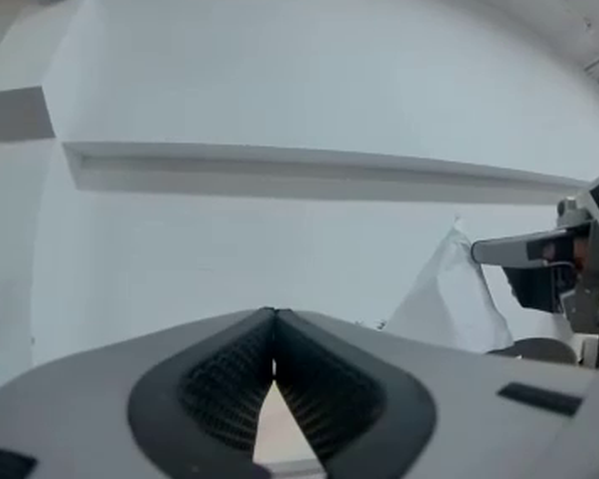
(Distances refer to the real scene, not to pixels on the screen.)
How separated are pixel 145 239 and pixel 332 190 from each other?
78.9 cm

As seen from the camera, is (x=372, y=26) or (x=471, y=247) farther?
(x=372, y=26)

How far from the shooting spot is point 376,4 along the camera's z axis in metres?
1.080

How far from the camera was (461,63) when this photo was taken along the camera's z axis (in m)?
1.184

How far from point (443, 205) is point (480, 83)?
0.845 metres

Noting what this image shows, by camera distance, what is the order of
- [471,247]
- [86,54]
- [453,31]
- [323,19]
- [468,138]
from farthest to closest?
[453,31] → [468,138] → [323,19] → [86,54] → [471,247]

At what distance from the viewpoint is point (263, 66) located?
0.878 meters

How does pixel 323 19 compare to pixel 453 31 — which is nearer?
pixel 323 19

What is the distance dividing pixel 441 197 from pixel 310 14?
114.3 cm

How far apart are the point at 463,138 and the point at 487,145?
0.183m

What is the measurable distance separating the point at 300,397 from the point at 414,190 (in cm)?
123.5

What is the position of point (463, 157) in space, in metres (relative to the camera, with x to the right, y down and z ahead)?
(0.794, -0.361, 1.079)

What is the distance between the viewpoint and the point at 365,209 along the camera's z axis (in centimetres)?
109.9

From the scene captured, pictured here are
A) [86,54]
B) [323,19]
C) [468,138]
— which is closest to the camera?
[86,54]

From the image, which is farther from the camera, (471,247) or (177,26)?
(177,26)

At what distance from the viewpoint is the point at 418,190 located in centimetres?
117.1

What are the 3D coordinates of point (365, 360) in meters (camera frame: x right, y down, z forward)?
(0.020, 0.037, 0.076)

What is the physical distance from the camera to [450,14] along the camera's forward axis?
125.3 centimetres

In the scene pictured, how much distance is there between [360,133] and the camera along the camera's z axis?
951mm

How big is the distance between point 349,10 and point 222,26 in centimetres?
70.9

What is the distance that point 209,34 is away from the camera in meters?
0.832

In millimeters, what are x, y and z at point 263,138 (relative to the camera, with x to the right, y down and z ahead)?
(-127, -362, 854)

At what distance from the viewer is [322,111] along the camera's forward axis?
0.920m
